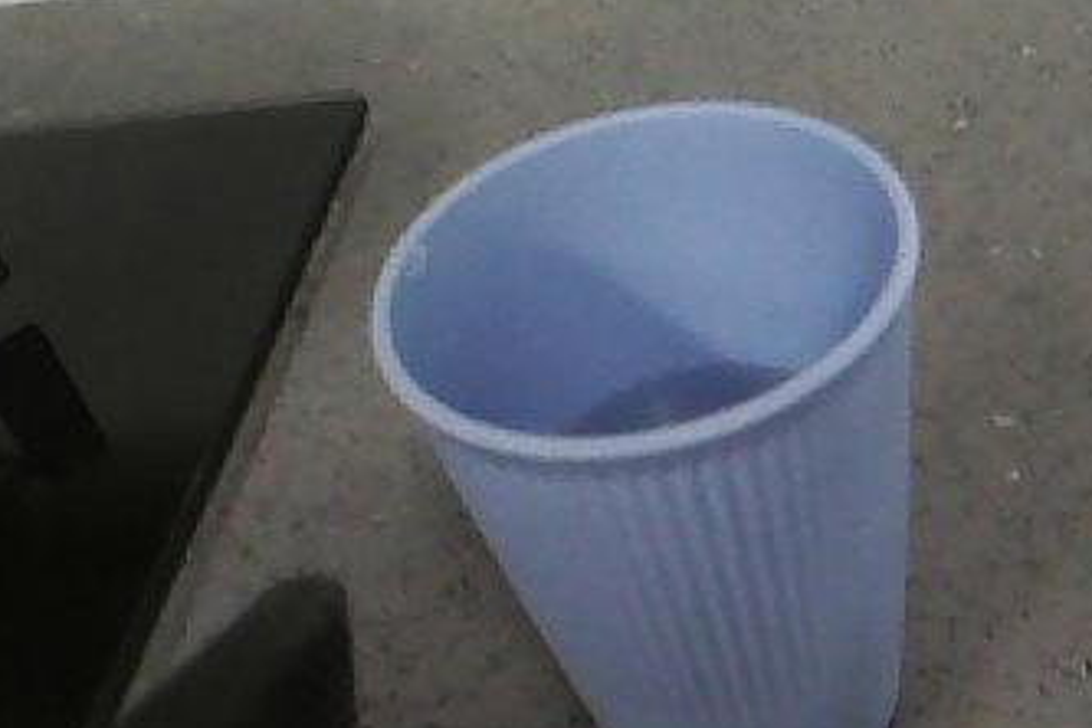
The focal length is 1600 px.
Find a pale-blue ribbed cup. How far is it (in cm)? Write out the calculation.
Location: (641, 326)
Endpoints: (555, 131), (897, 698)
Size in pixels = √((897 - 555)² + (698 - 131)²) = 662 px
Physical size ≈ 11.6 cm
Depth = focal length · physical size / size in pixels = 1600 · 11.6 / 662 = 28.0 cm
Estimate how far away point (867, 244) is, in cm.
25.1
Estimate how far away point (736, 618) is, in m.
0.239
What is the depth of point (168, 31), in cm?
55.4
